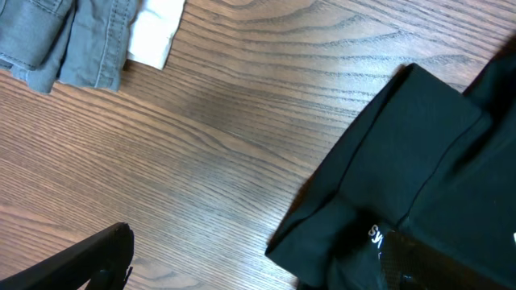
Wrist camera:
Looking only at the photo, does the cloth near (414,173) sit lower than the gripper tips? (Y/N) N.
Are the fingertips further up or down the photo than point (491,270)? Up.
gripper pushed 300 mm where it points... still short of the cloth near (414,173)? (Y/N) N.
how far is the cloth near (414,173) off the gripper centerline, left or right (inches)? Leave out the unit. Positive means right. +5
